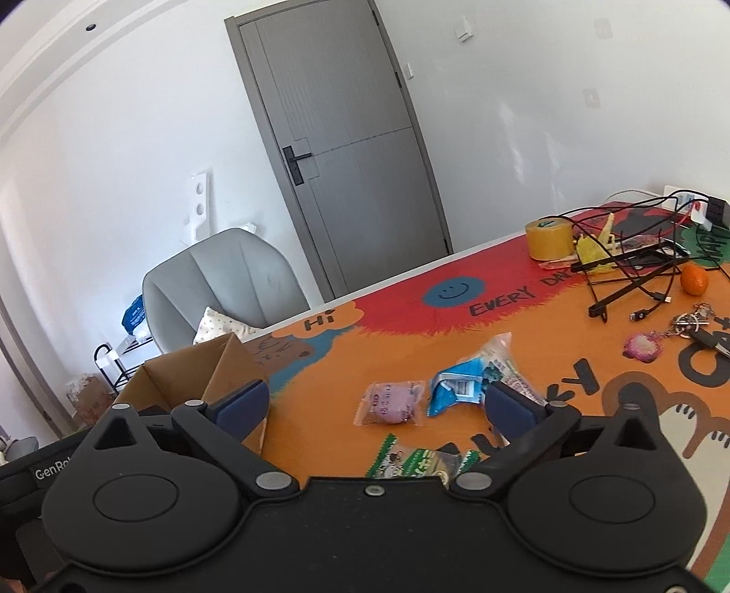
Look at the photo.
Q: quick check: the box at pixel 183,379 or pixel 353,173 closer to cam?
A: the box at pixel 183,379
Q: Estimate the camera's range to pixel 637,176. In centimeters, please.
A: 58.0 centimeters
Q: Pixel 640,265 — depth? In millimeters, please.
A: 376 millimeters
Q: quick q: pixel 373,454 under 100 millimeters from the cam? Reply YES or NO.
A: NO
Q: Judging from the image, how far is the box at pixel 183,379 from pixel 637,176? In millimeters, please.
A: 953 millimeters
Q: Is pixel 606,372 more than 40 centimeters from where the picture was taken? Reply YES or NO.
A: NO
